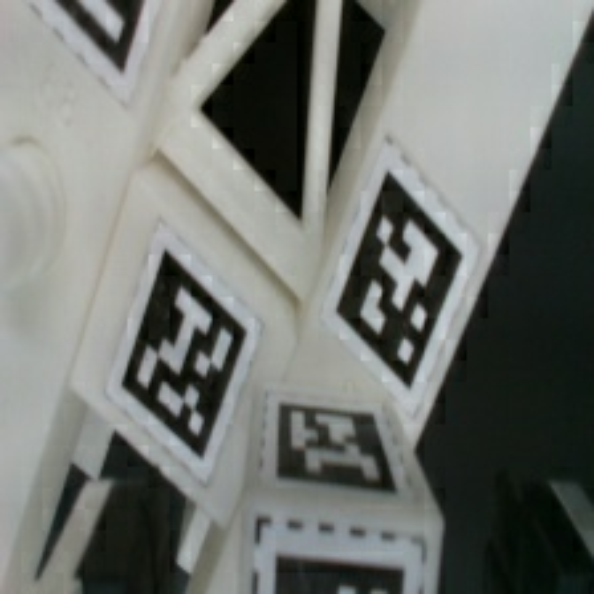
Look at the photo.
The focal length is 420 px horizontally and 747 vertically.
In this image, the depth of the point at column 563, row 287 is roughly 19 cm.
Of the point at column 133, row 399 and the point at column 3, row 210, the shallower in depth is the point at column 3, row 210.
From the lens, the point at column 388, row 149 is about 9 cm away.
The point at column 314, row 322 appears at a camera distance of 9 cm.
